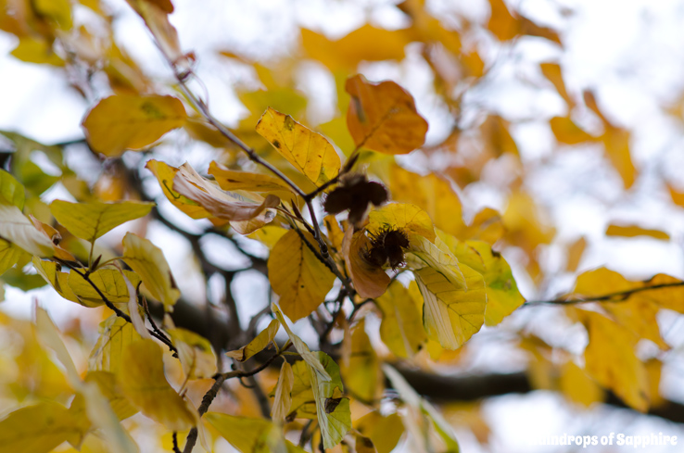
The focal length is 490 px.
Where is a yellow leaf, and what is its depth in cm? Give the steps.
Location: (222, 198)
Edges: (173, 180), (273, 217)
Span in pixels = sqrt((273 - 173)^2 + (217 - 180)^2) = 107 px
True span ≈ 5.7 cm
Depth = focal length * true span / span in pixels = 490 * 5.7 / 107 = 26.1 cm
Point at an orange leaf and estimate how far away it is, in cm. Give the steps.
Location: (384, 117)
Edges: (346, 84), (418, 146)
Span in pixels = sqrt((418 - 346)^2 + (146 - 84)^2) = 95 px
True span ≈ 5.7 cm
Depth = focal length * true span / span in pixels = 490 * 5.7 / 95 = 29.4 cm
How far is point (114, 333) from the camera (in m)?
0.319
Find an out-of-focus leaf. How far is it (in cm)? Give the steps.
Location: (131, 122)
Edges: (86, 133), (184, 107)
Span in pixels = sqrt((184 - 86)^2 + (133 - 107)^2) = 101 px
True span ≈ 7.3 cm
Depth = focal length * true span / span in pixels = 490 * 7.3 / 101 = 35.4 cm
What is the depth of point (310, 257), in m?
0.328
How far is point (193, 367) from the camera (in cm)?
27.8
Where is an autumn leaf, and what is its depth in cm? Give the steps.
Location: (96, 216)
Edges: (55, 218), (151, 209)
Span in pixels = sqrt((151 - 55)^2 + (218 - 209)^2) = 96 px
True span ≈ 6.0 cm
Depth = focal length * true span / span in pixels = 490 * 6.0 / 96 = 30.6 cm
